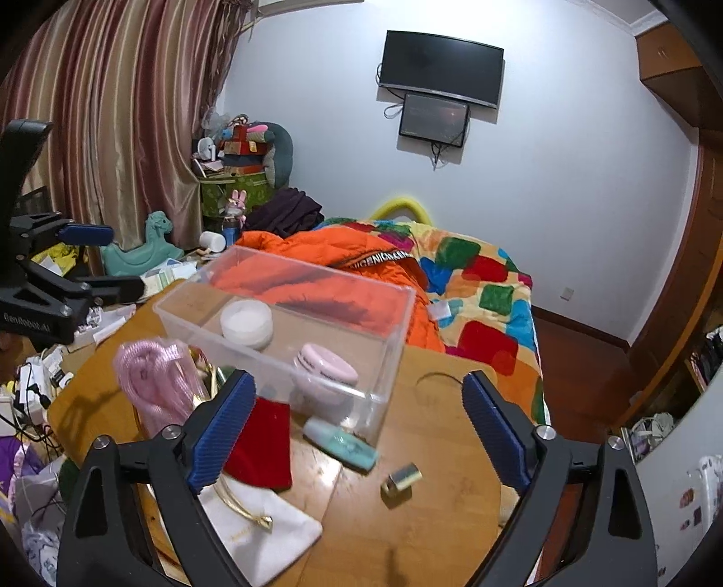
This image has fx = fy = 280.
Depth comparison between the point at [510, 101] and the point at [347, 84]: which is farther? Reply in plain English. Seen from the camera, of the point at [510, 101] and the point at [347, 84] the further one is the point at [347, 84].
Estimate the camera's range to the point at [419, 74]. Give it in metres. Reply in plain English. Seen from the camera, the point at [419, 74] lies at a depth of 1.23 m.
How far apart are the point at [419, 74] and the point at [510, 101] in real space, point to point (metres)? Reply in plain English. Measured in 3D, the distance from the point at [419, 74] to the point at [510, 101] is 0.57 m.
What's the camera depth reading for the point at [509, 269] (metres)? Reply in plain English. The camera sees the point at [509, 269] at a depth of 0.81 m.
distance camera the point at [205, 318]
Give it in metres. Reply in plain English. Relative to the camera, the point at [205, 318] sits at a depth of 0.33 m.
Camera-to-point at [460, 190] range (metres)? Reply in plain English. The camera is separated from the point at [460, 190] by 1.58 m.
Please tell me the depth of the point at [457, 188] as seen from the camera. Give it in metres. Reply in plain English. In this image, the depth of the point at [457, 188] is roughly 1.58 m.
